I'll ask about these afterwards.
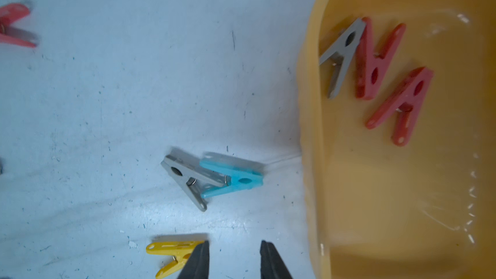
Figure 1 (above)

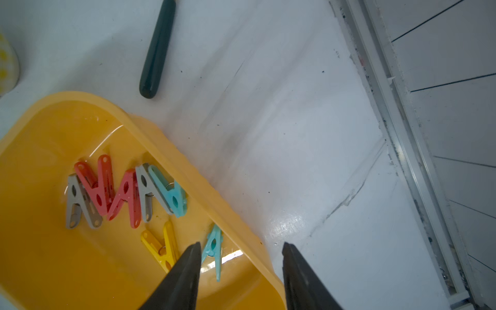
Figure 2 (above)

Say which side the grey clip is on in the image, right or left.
left
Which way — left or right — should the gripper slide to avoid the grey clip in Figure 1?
left
